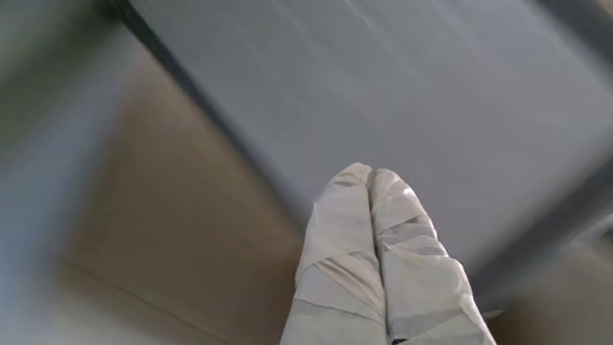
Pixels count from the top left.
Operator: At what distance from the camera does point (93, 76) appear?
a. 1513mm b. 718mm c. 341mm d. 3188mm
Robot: b.
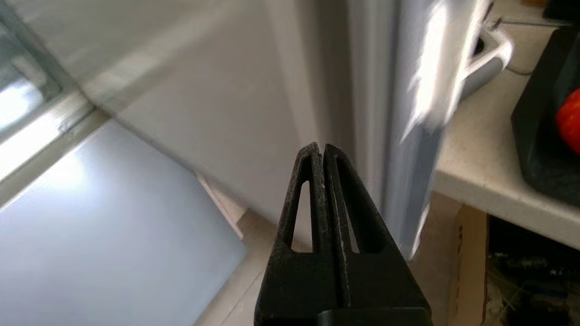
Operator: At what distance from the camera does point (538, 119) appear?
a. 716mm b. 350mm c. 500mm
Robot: b.
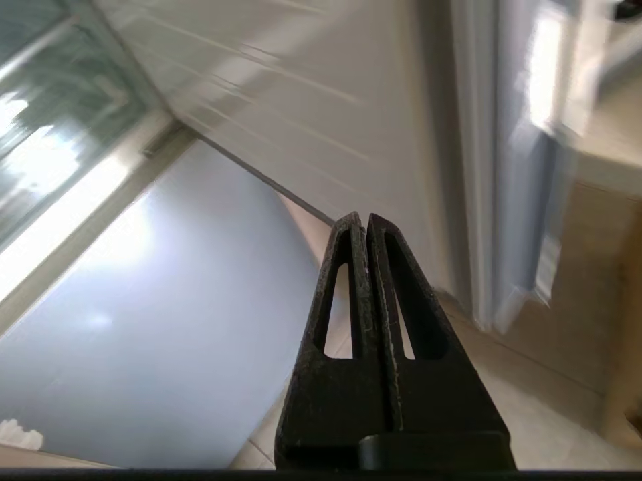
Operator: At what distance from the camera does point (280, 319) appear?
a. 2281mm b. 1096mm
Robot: b.
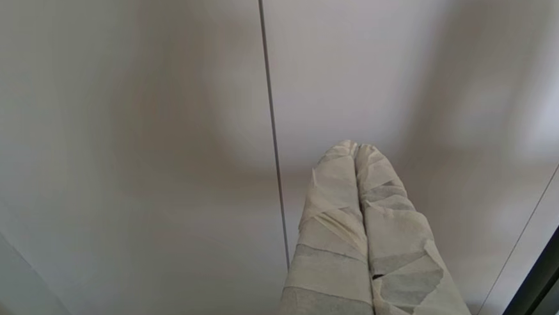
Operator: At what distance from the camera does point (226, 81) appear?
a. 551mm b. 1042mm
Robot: a.
